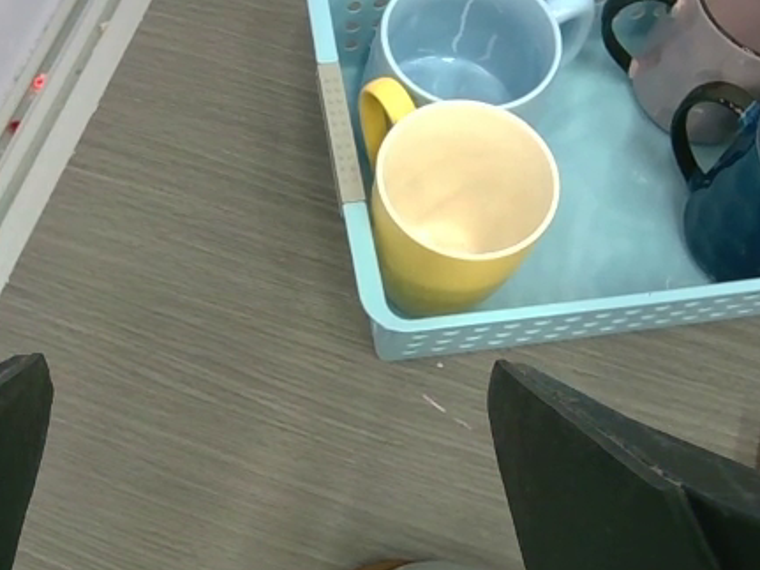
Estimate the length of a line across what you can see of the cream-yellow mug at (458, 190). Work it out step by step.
Actual size ≈ 8.4 cm
Endpoints: (371, 200), (558, 179)
Apparent size = √((558 - 371)² + (200 - 179)²) = 188 px
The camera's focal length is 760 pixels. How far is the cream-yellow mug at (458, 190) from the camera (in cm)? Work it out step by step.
Depth = focal length × actual size / apparent size = 760 × 8.4 / 188 = 34.0 cm
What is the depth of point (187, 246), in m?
0.437
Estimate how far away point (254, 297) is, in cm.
42.4
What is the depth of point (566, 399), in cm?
11.5
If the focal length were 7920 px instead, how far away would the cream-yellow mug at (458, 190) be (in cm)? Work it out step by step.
Depth = focal length × actual size / apparent size = 7920 × 8.4 / 188 = 353.9 cm
